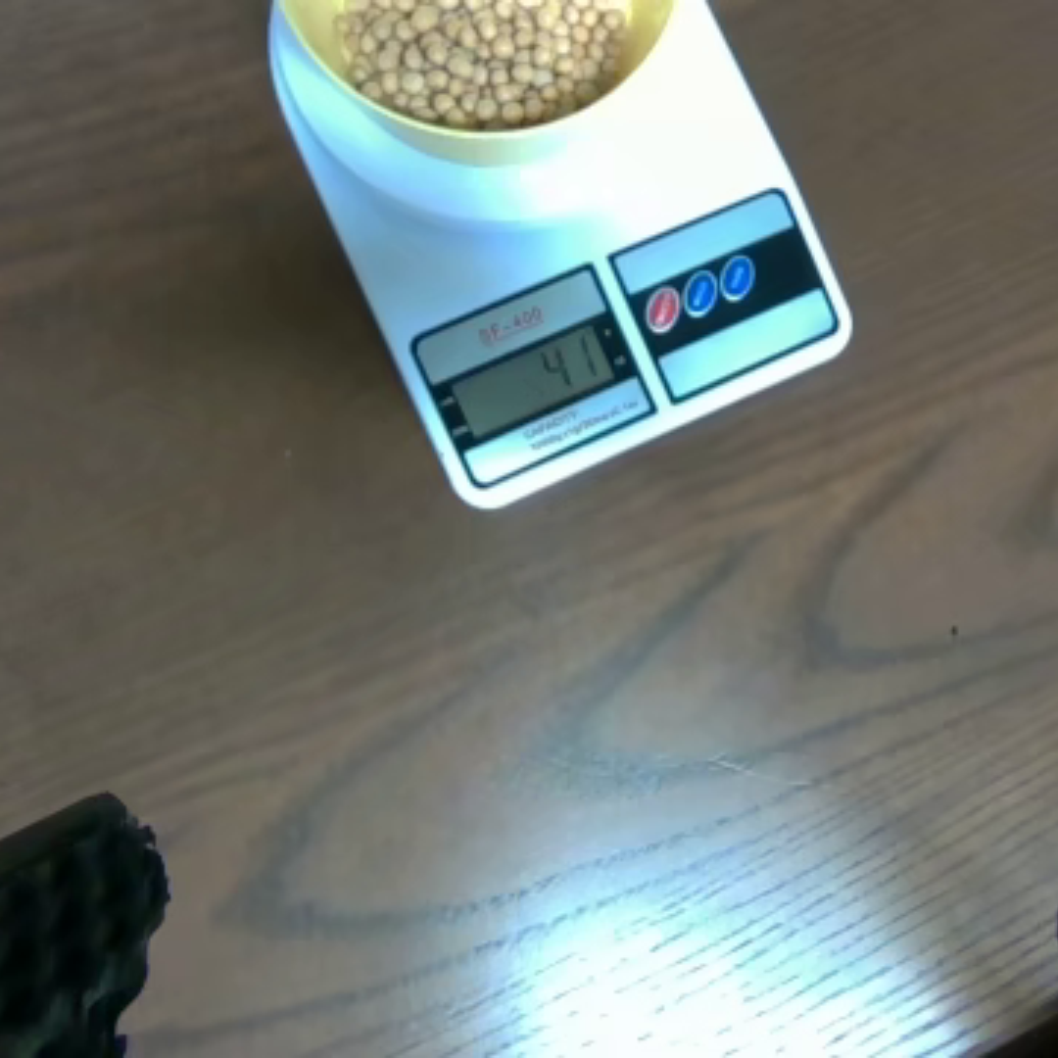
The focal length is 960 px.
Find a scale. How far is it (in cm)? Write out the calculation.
Position in the image: (598, 280)
Opposite edges: (357, 272), (751, 94)
Apparent span = √((751 - 357)² + (272 - 94)²) = 432 px
Physical span ≈ 15.0 cm
Depth = focal length · physical span / apparent span = 960 · 15.0 / 432 = 33.3 cm
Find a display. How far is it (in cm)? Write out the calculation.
Position in the image: (551, 371)
Opposite edges: (464, 411), (604, 351)
Apparent span = √((604 - 464)² + (411 - 351)²) = 152 px
Physical span ≈ 5.2 cm
Depth = focal length · physical span / apparent span = 960 · 5.2 / 152 = 32.8 cm
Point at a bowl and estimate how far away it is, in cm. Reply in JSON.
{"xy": [459, 145], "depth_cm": 26.8}
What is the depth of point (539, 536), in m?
0.334
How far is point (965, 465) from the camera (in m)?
0.353
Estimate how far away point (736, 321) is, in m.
0.331
